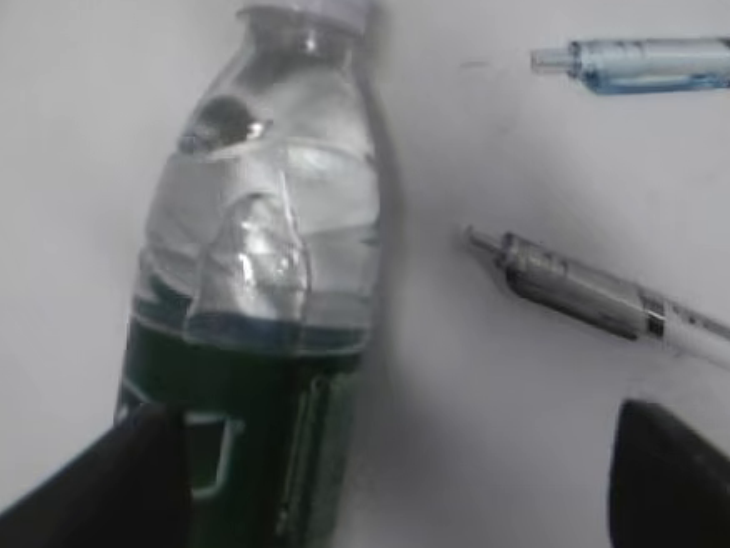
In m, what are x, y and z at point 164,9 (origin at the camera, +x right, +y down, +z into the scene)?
(-0.057, -0.075, 0.230)

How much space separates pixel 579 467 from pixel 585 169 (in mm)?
90

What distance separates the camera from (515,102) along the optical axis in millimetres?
237

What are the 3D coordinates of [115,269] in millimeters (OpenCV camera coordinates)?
(-72, -2, 238)

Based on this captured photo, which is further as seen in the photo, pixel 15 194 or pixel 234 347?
pixel 15 194

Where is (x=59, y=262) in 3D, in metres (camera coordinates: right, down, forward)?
(-0.087, -0.003, 0.237)

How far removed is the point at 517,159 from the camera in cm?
23.9

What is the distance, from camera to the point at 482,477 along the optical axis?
0.819ft

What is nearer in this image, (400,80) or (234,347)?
(234,347)

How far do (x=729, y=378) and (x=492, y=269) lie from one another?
80mm

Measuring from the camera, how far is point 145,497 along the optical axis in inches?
4.06

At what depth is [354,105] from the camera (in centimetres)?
20.5

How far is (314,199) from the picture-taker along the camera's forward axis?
0.191 m

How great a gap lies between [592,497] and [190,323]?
139mm

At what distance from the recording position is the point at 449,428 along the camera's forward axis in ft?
0.812

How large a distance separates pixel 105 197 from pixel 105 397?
0.058m

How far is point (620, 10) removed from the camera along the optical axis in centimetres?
23.5

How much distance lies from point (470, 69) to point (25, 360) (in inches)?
6.04

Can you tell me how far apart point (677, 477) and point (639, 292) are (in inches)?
6.05

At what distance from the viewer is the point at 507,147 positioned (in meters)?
0.238
